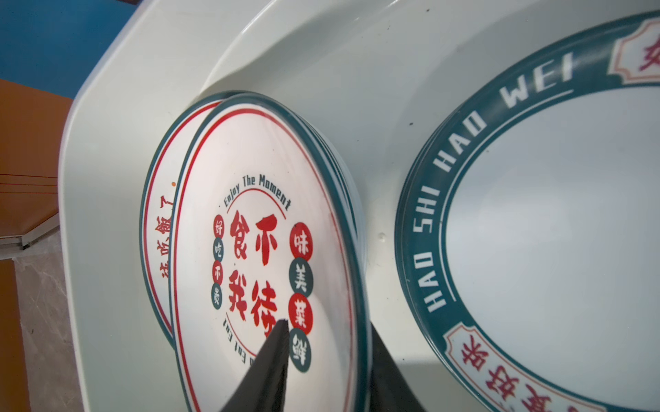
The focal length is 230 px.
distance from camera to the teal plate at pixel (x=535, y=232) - 119 millimetres.
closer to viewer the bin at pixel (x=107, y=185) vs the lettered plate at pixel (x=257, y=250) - The lettered plate.
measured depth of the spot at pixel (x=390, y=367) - 68 millimetres.
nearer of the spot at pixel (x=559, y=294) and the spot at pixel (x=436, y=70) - The spot at pixel (x=559, y=294).
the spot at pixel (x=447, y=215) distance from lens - 132 millimetres.
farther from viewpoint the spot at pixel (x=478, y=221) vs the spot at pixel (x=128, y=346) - The spot at pixel (x=128, y=346).
